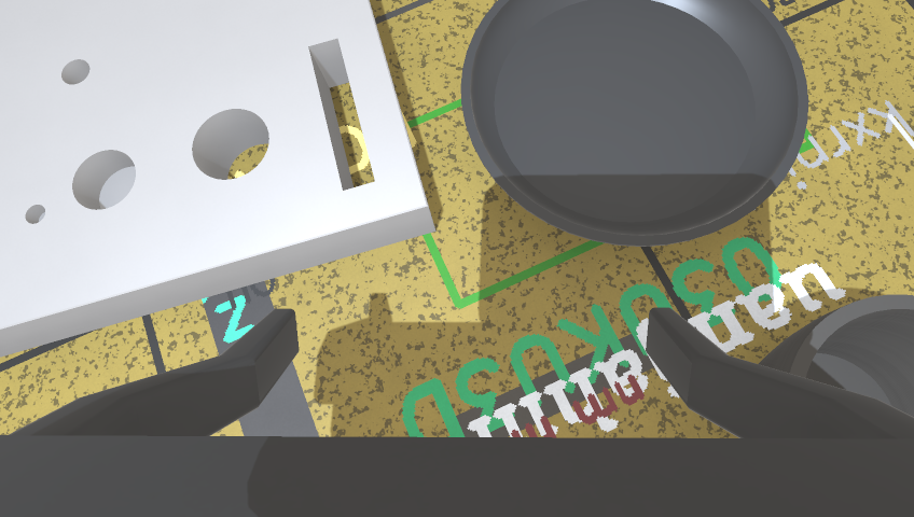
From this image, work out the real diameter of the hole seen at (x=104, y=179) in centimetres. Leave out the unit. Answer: 2.5
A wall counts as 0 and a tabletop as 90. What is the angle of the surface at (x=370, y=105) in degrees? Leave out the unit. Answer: 90
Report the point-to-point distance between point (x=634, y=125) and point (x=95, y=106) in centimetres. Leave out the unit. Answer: 21.6
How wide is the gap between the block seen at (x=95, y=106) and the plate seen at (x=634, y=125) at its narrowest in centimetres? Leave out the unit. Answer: 2.3
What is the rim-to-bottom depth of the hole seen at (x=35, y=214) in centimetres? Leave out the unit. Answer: 0.6
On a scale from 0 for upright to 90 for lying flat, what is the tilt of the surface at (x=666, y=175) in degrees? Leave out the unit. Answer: 90
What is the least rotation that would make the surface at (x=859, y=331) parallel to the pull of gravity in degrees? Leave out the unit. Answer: 11
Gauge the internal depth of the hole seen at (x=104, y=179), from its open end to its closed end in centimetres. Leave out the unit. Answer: 1.4
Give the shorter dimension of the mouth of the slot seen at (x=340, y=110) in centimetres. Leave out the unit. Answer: 1.2
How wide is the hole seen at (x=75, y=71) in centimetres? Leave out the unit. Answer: 1.2
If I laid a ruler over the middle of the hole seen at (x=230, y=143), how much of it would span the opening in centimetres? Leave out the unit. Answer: 3.0
